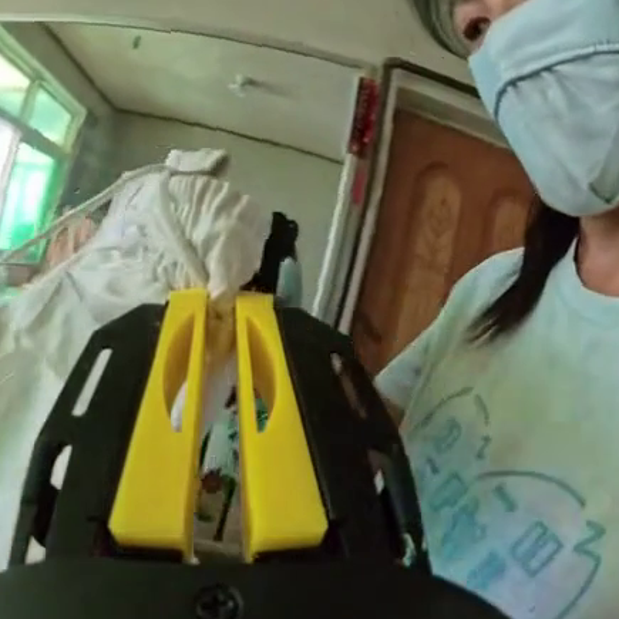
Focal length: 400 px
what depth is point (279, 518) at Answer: 65 mm.
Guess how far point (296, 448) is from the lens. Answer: 78 mm.
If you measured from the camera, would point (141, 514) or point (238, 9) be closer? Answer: Point (141, 514).
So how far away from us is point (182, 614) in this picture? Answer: 43 mm.
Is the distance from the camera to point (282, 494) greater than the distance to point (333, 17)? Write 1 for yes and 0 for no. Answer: 0
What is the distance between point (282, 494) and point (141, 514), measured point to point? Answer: 25 mm.
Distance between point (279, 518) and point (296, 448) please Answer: 16 mm.
